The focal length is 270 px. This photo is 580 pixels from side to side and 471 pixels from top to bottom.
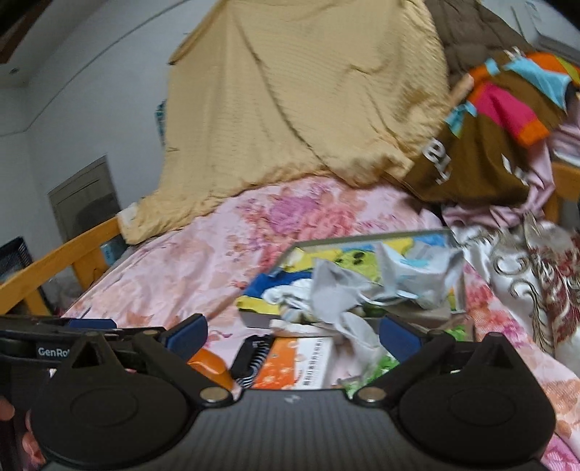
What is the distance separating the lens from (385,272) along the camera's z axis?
281mm

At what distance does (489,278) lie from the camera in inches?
13.52

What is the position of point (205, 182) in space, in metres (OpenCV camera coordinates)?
(-0.311, -0.239, 0.888)

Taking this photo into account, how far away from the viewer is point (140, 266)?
1.665 ft

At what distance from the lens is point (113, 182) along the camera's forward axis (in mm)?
1376

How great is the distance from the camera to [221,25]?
88.6cm

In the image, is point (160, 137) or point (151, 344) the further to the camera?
point (160, 137)

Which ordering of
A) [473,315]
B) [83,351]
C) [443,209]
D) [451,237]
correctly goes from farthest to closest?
[443,209], [451,237], [473,315], [83,351]

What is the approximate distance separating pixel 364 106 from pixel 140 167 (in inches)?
48.02

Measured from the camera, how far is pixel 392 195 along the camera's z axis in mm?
661

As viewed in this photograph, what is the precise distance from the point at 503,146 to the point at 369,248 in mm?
357

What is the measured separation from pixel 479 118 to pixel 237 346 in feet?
2.016

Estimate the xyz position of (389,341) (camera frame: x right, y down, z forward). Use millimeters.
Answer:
(43, 41, 111)

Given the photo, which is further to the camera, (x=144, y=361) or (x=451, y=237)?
(x=451, y=237)

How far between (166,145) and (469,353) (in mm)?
1289

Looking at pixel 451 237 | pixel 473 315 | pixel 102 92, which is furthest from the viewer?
pixel 102 92

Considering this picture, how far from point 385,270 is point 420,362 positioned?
8.72 inches

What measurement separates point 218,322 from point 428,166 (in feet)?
1.830

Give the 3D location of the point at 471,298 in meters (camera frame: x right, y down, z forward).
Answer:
(0.254, 0.069, 0.323)

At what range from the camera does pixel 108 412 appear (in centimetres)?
4.0

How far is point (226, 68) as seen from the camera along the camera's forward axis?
0.879m

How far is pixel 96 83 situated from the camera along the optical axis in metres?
1.111

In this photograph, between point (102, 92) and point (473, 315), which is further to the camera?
point (102, 92)
